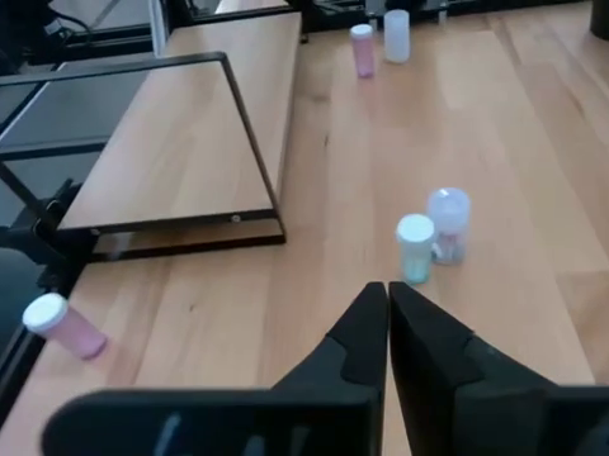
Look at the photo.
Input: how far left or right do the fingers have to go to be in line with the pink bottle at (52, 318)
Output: Left by 22.4 centimetres.
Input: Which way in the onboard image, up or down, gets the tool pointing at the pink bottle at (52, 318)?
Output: Down.
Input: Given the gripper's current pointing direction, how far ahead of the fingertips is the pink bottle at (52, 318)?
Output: 14.8 centimetres.
